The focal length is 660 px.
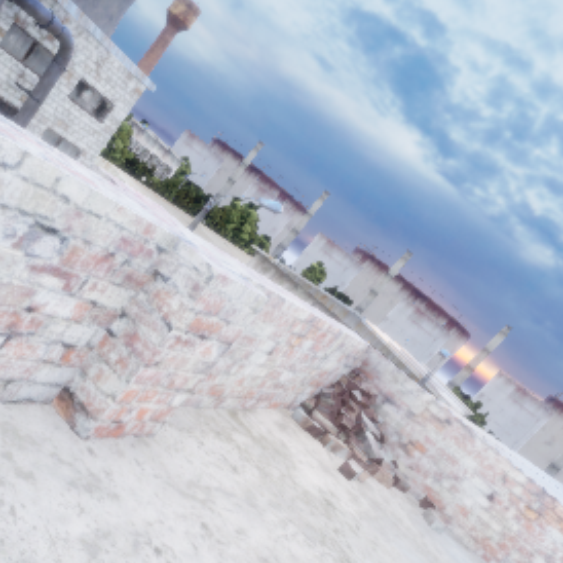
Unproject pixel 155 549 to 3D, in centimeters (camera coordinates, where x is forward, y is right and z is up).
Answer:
(202, -41, -87)

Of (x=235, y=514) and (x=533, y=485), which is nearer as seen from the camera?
(x=235, y=514)

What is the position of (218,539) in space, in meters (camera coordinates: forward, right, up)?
(2.44, -0.24, -0.99)

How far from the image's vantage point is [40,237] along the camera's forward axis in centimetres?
173

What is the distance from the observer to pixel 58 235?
179 centimetres

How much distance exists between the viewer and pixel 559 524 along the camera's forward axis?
19.4ft

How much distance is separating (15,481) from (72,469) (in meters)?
0.32

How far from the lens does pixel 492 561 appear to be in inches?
235

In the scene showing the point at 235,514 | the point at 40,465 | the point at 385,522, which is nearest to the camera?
the point at 40,465

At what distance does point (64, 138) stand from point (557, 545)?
2806cm

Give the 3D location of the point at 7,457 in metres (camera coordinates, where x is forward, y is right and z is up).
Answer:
(1.84, -0.83, -0.53)

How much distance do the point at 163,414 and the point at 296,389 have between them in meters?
2.61

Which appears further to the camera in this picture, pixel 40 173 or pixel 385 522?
pixel 385 522

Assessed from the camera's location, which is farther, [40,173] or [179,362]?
[179,362]

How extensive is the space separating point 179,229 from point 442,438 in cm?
437

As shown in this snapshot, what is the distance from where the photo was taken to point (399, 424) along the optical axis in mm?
6393

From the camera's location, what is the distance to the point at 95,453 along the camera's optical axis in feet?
7.53

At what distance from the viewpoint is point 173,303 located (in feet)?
7.52

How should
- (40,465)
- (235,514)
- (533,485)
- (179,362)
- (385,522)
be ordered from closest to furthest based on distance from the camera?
1. (40,465)
2. (179,362)
3. (235,514)
4. (385,522)
5. (533,485)

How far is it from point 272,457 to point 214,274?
6.64 feet

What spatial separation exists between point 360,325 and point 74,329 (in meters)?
42.8

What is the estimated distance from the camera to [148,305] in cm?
232

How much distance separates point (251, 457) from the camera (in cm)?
366
